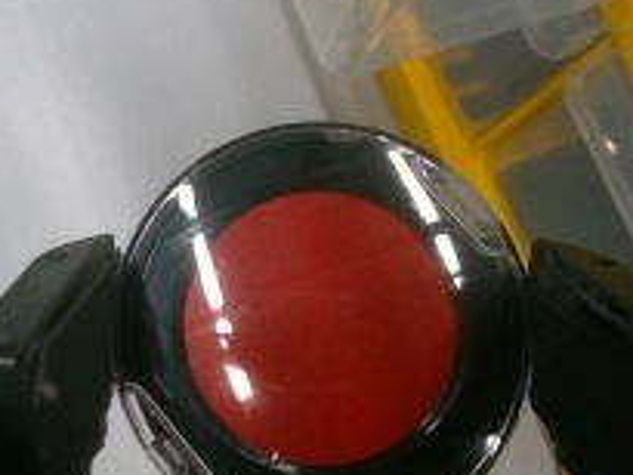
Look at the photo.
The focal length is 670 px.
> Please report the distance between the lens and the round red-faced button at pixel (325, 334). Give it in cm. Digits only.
8.3
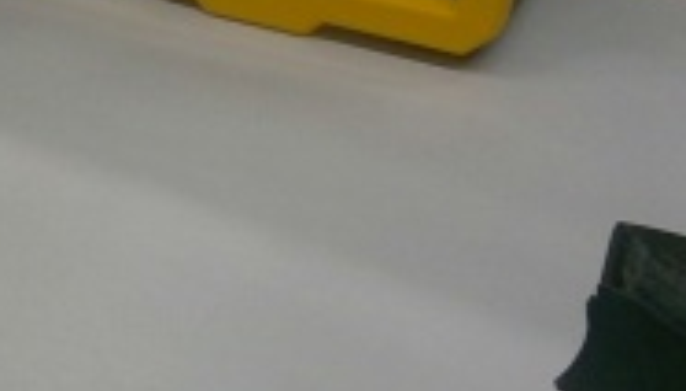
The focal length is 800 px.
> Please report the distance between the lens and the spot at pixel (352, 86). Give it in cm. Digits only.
32.2
